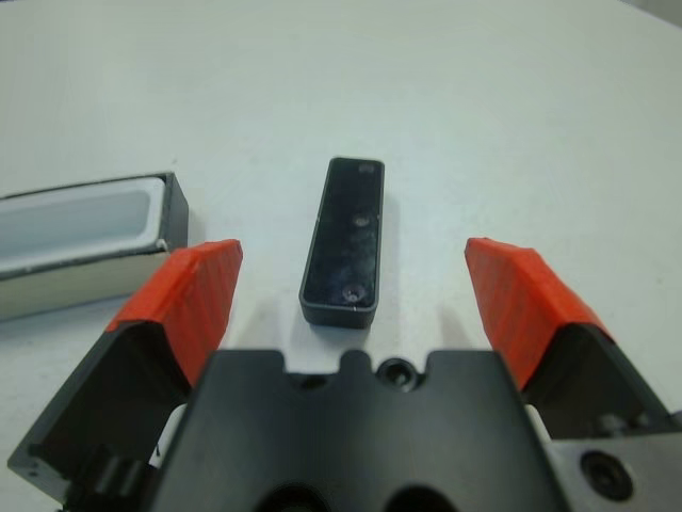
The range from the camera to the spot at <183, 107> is 8.5 inches.
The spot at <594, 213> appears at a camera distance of 6.4 inches.
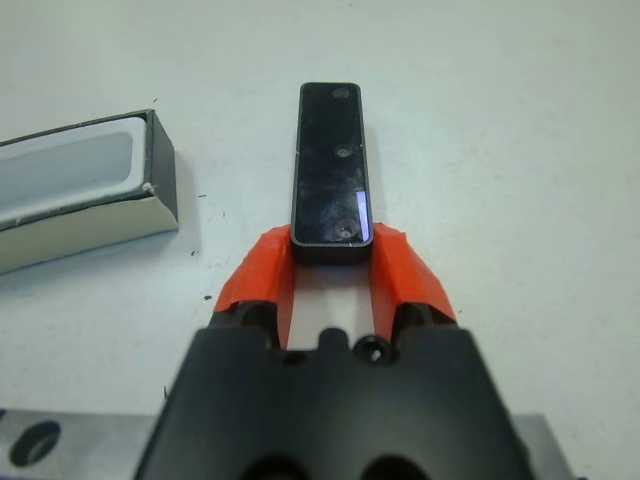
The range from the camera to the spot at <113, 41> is 7.6 inches.
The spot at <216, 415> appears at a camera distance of 1.8 inches.
